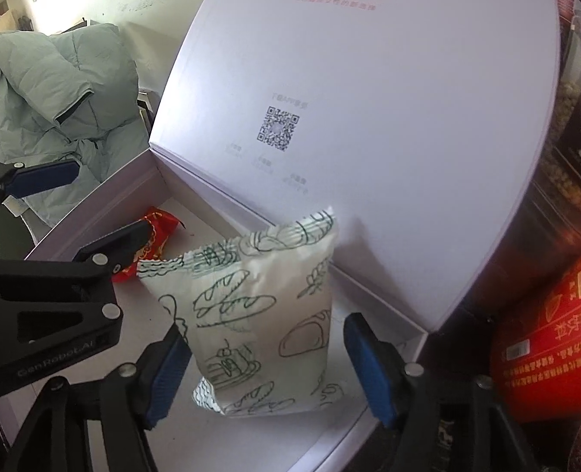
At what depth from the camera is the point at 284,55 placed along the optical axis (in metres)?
0.112

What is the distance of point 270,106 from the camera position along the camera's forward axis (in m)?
0.122

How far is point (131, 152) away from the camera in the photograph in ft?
1.955

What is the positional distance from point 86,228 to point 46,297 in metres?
0.117

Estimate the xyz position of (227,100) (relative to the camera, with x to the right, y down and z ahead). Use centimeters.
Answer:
(-3.4, -7.7, 13.4)

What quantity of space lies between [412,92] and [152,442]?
23.1cm

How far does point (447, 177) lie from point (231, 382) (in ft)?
0.382

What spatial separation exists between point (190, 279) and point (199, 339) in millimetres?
23

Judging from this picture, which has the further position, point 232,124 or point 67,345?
point 232,124

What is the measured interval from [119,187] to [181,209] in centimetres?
5.7

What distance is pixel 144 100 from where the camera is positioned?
61.8cm

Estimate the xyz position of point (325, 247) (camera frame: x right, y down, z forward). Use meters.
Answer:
(0.014, 0.004, 0.102)

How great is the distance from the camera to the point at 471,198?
8.5 cm

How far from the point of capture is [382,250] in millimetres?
108

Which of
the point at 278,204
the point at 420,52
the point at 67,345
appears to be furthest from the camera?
the point at 278,204

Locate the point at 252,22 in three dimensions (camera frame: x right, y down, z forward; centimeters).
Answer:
(-1.9, -12.5, 11.7)

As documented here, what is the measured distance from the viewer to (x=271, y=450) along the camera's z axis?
0.115 metres

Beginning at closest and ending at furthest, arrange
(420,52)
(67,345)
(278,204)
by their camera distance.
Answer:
(67,345)
(420,52)
(278,204)

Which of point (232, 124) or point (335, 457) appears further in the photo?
point (232, 124)

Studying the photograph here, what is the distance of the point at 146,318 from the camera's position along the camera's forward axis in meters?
0.158

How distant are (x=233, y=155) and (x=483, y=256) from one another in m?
0.130

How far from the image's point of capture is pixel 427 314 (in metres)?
0.101

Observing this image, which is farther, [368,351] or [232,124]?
[232,124]
